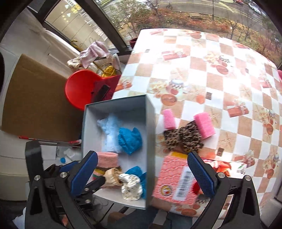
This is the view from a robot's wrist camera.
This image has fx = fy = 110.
(1) Estimate how far from the lens the spot at (x=213, y=119) is. Report lengths in cm. A rough figure will do. Spell it out.
Solution: Twenty-eight centimetres
(2) The spot at (x=54, y=140) and the leopard scrunchie at (x=185, y=139): which one is nearer to the camera?
Solution: The leopard scrunchie at (x=185, y=139)
(3) Is the camera closer to the pink patterned carton at (x=176, y=179) than to the spot at (x=90, y=86)? (Y/N)
Solution: Y
